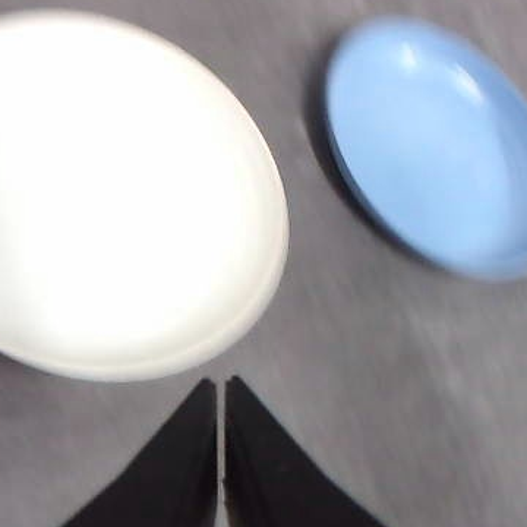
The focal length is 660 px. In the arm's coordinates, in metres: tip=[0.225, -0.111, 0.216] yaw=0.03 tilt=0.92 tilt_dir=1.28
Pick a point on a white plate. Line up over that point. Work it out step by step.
White plate: pixel (79, 191)
Where the gripper would land: (48, 517)
Offset right in the image: about -0.004 m
Offset up in the image: about 0.158 m
Image right, in the arm's axes = (cos(yaw), sin(yaw)) = (cos(0.03), sin(0.03)) = (1.000, 0.030)
Image up, in the arm's axes = (-sin(yaw), cos(yaw)) = (-0.030, 1.000)
Move = offset right * image right + offset up * image up = -0.004 * (1.000, 0.030) + 0.158 * (-0.030, 1.000) = (-0.009, 0.158) m
Target = tip + move = (0.225, -0.111) + (-0.009, 0.158) = (0.216, 0.047) m
Distance to move = sqrt((-0.009)^2 + 0.158^2) = 0.158 m
Lined up to begin with (within 0.02 m)? 0.158 >= 0.02, so no
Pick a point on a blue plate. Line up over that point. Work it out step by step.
Blue plate: pixel (442, 144)
Where the gripper would land: (48, 517)
Offset right in the image: about 0.252 m
Offset up in the image: about 0.261 m
Image right, in the arm's axes = (cos(yaw), sin(yaw)) = (cos(0.03), sin(0.03)) = (1.000, 0.030)
Image up, in the arm's axes = (-sin(yaw), cos(yaw)) = (-0.030, 1.000)
Move = offset right * image right + offset up * image up = 0.252 * (1.000, 0.030) + 0.261 * (-0.030, 1.000) = (0.244, 0.269) m
Target = tip + move = (0.225, -0.111) + (0.244, 0.269) = (0.469, 0.158) m
Distance to move = sqrt(0.244^2 + 0.269^2) = 0.363 m
Lined up to begin with (within 0.02 m)? 0.363 >= 0.02, so no
